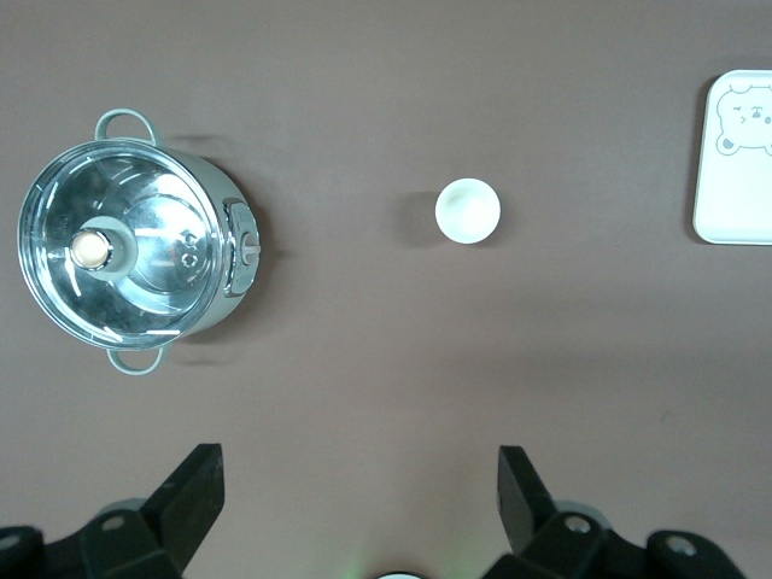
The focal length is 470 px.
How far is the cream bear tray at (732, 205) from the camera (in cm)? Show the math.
True size ≈ 22.0 cm
Edges: (732, 71), (732, 243)
Size in pixels = 243 - 71 = 172 px
Distance = focal length · true size / size in pixels = 470 · 22.0 / 172 = 60.1 cm
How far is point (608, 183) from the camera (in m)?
0.630
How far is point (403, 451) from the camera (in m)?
0.693
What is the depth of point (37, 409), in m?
0.707
